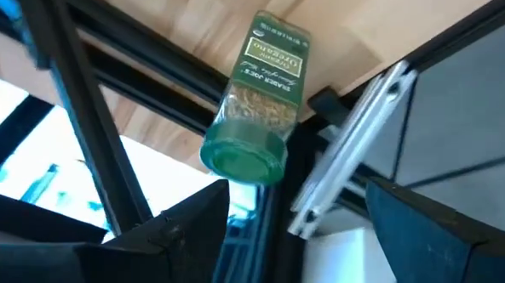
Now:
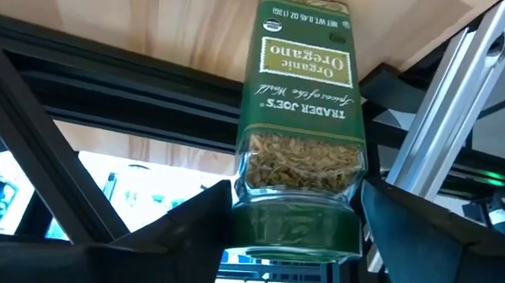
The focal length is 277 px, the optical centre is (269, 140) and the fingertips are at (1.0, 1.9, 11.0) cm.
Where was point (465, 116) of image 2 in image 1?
[368, 130]
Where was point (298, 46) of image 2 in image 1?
[271, 47]
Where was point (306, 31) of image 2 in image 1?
[278, 41]
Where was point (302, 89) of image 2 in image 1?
[268, 70]
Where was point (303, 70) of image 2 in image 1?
[271, 60]
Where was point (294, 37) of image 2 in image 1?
[270, 42]
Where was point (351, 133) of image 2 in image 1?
[291, 98]
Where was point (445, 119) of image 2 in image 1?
[355, 131]
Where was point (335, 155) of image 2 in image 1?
[278, 108]
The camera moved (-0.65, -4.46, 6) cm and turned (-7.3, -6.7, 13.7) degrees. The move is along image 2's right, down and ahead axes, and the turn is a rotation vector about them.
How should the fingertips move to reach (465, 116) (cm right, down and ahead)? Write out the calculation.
Match in image 1: (368, 130)
Lens distortion: small
With the camera's turn undone = (368, 130) rotated by (7.3, 6.7, -13.7) degrees = (398, 64)
Parallax in x = 398 − 465 = -67 px
Pixels from centre = 398 − 269 = 129 px
Depth = (focal length × move right − pixels from centre × move ahead) ÷ parallax = (277 × (-0.65) − 129 × 6) ÷ (-67) = (-180.05 − 774) ÷ (-67) = -954.05 ÷ (-67) = 14.2 cm
Right of the camera ≈ 10.2 cm
Down from the camera ≈ -1.2 cm
Offset = (right, down, depth) − fingertips = (10.2, -1.2, 14.2) − (1.0, 1.9, 11.0) = (9.2, -3.1, 3.2) cm
Between the fingers? no
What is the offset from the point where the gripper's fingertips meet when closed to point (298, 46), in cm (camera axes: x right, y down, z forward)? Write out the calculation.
Match in image 1: (271, 47)
Lens distortion: small
With the camera's turn undone = (271, 47) rotated by (7.3, 6.7, -13.7) degrees = (276, 4)
Parallax in y = 4 − 46 = -42 px
Pixels from centre = 4 − 140 = -136 px
Depth = (focal length × move down − pixels from centre × move ahead) ÷ parallax = (277 × (-4.46) − (-136) × 6) ÷ (-42) = (-1235.42 − (-816)) ÷ (-42) = -419.42 ÷ (-42) = 10.0 cm
Right of the camera = (x − centre x) × depth ÷ focal length = (298 − 269) × 10.0 ÷ 277 = 1.0 cm
Down from the camera = (y − centre y) × depth ÷ focal length = (46 − 140) × 10.0 ÷ 277 = -3.4 cm
Offset = (right, down, depth) − fingertips = (1.0, -3.4, 10.0) − (1.0, 1.9, 11.0) = (0.0, -5.3, -1.0) cm
Between the fingers? no
